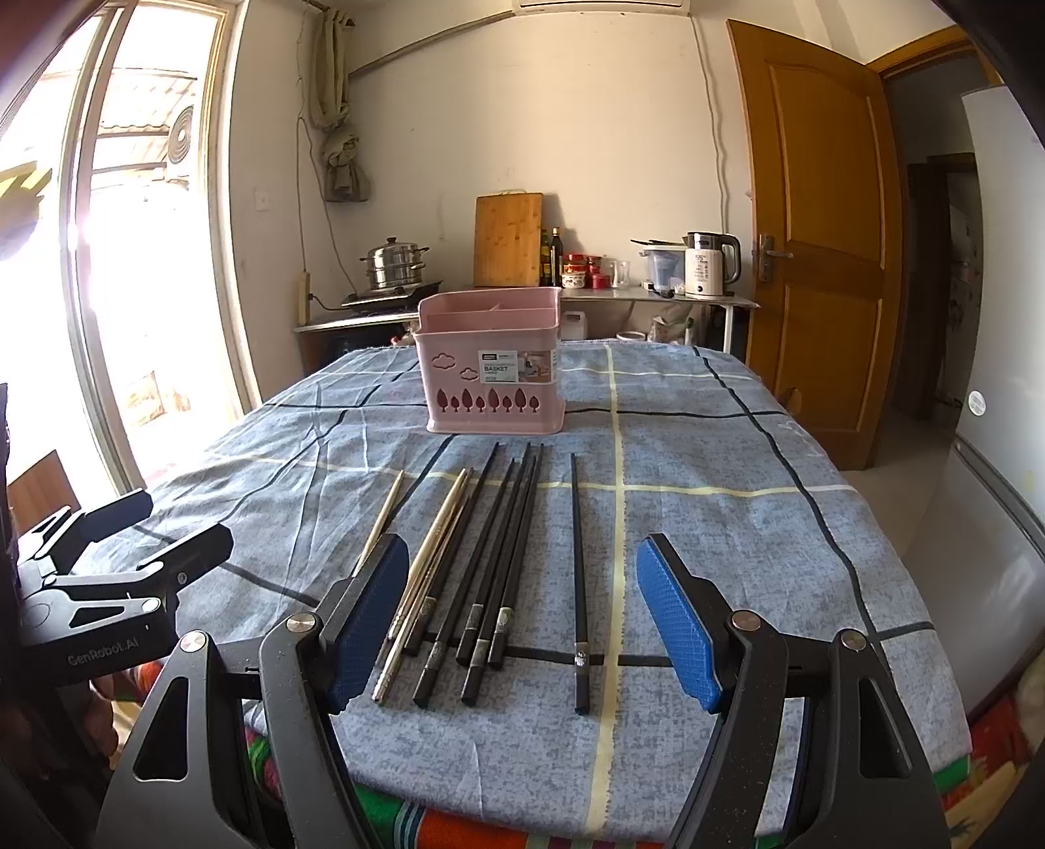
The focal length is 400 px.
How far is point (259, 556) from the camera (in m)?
0.254
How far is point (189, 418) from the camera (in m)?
2.530
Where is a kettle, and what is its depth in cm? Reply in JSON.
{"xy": [705, 249], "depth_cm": 115.3}
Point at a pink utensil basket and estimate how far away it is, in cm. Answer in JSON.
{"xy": [488, 346], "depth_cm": 38.8}
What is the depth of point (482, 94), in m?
1.362
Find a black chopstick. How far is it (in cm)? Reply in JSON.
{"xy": [411, 646], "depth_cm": 19.3}
